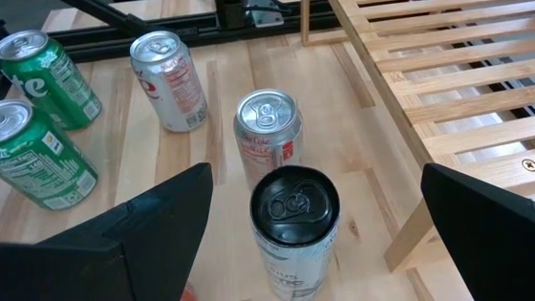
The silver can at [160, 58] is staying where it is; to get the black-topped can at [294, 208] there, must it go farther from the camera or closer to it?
farther
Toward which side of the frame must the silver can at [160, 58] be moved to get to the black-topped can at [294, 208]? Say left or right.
right
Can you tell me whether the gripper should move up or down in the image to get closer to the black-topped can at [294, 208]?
down
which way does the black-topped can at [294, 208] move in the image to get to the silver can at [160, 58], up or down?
up
